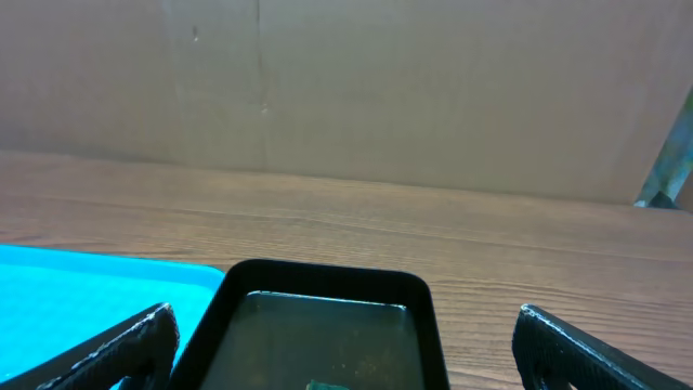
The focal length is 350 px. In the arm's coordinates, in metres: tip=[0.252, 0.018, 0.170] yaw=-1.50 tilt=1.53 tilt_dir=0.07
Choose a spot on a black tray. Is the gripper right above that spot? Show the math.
Black tray: at (324, 324)
Where the gripper would land: below the picture
Offset right in the picture ~ -0.007 m
Offset up in the picture ~ 0.166 m
Picture right, in the arm's axes = (cos(yaw), sin(yaw)) = (cos(-1.50), sin(-1.50)) = (0.071, -0.997)
Picture up, in the arm's axes = (-sin(yaw), cos(yaw)) = (0.997, 0.071)
Move = offset right * picture right + offset up * picture up = -0.007 * (0.071, -0.997) + 0.166 * (0.997, 0.071) = (0.165, 0.019) m
Target = tip + move = (0.252, 0.018) + (0.165, 0.019) = (0.417, 0.037) m
Distance to move = sqrt(0.165**2 + 0.019**2) = 0.166 m
Lined up (within 0.02 m)? 0.166 >= 0.02, so no
